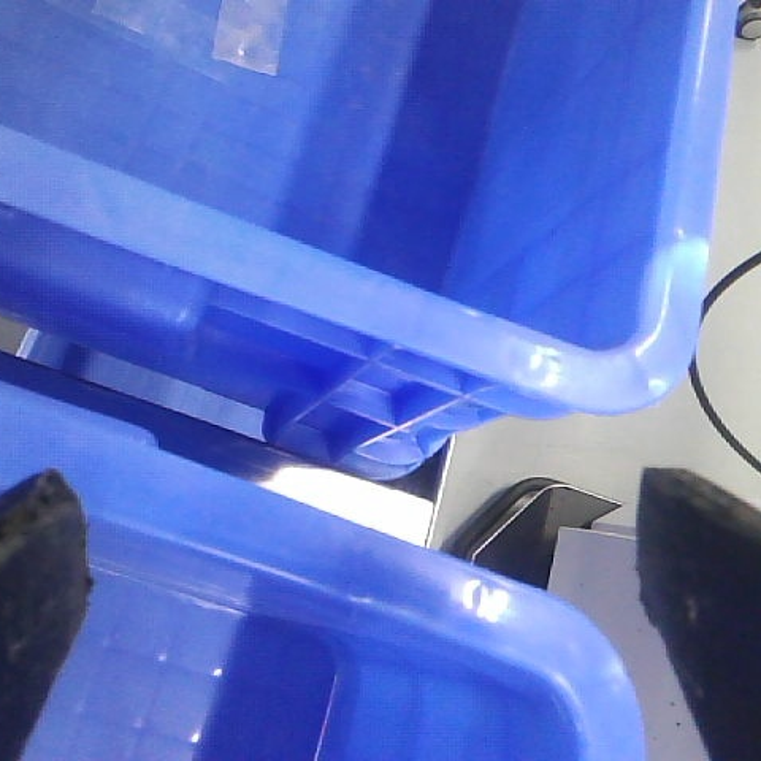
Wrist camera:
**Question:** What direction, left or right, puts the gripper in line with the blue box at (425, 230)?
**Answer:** right

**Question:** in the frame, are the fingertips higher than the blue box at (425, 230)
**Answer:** no

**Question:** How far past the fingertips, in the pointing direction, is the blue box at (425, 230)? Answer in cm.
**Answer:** 26.0 centimetres

